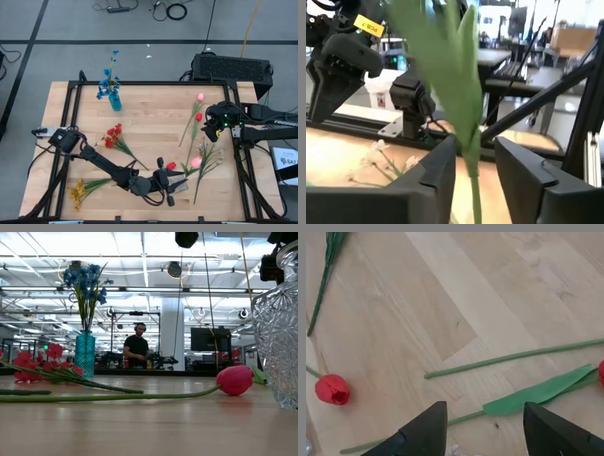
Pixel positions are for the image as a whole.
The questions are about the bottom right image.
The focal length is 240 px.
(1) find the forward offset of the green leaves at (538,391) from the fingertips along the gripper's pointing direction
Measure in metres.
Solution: 0.115 m
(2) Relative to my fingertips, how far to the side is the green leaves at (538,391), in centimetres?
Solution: right 6.1 cm
